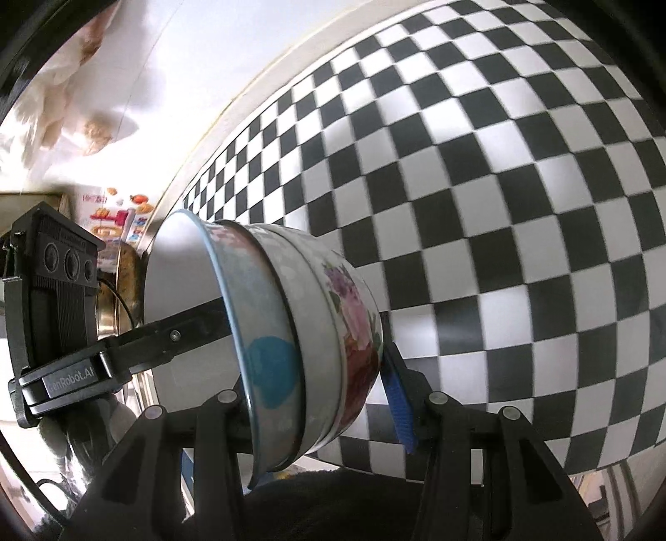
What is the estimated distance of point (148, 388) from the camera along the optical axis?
3.032 feet

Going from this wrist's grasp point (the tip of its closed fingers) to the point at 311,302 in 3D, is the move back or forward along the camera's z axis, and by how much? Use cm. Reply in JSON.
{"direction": "back", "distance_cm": 4.6}

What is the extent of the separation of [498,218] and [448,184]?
0.155ft

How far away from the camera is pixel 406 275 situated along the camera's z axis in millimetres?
195

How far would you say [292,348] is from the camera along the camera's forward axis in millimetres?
75

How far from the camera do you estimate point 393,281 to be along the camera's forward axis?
20.2 centimetres

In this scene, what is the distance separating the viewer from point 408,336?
19.2 centimetres

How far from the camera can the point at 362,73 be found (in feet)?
0.713

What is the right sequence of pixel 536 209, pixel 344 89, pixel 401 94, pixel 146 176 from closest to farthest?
1. pixel 536 209
2. pixel 401 94
3. pixel 344 89
4. pixel 146 176

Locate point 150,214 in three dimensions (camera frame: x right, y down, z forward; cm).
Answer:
(-55.5, -21.3, 63.0)

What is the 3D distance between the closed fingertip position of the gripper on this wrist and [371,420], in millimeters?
123

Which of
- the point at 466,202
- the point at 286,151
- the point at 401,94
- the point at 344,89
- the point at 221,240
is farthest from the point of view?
the point at 286,151

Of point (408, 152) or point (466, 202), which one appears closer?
point (466, 202)

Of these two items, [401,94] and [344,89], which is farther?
[344,89]

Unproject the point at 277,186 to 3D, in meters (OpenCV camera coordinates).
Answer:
(-0.066, -0.119, 0.296)

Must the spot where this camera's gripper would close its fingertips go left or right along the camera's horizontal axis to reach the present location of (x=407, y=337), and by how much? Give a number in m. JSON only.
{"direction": "right", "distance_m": 0.059}

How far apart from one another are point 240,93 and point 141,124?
192 mm

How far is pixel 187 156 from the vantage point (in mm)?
439

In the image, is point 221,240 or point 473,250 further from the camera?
point 473,250

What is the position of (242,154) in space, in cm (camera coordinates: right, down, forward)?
(-13.9, -20.5, 35.5)

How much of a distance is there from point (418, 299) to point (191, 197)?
529 mm

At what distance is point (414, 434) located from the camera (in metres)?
0.066

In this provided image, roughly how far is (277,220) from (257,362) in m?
0.250

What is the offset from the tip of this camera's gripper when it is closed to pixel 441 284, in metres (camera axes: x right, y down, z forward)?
(0.080, -0.036, 0.047)

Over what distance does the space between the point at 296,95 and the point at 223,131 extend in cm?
18.2

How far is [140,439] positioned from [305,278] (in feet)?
0.254

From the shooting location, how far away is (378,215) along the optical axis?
0.690 ft
